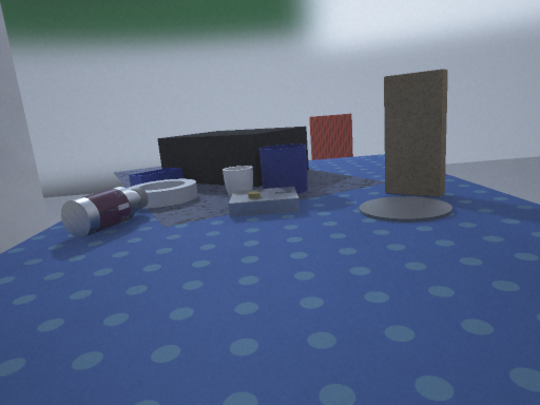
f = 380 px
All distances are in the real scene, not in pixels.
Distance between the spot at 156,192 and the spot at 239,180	0.126 m
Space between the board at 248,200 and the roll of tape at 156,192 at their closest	0.086 m
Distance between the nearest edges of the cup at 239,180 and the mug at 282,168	0.018 m
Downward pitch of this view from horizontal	13°
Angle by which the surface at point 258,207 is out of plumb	1°
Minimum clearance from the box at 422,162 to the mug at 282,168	0.121 m
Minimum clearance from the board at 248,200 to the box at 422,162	0.128 m
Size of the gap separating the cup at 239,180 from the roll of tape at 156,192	0.058 m
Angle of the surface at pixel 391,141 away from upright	0°
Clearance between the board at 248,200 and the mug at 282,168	0.026 m
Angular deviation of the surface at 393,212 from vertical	90°
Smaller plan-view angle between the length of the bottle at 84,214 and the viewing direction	23°
